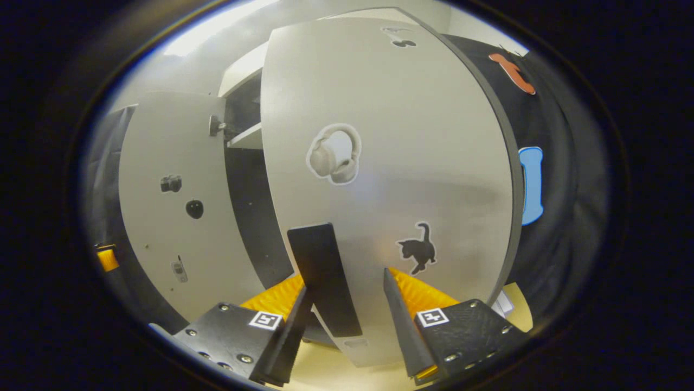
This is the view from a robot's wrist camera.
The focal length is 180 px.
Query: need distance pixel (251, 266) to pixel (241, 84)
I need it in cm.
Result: Just about 48.8 cm.
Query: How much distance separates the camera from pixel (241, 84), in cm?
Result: 26.1 cm from the camera.
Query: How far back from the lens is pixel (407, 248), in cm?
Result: About 13.5 cm.
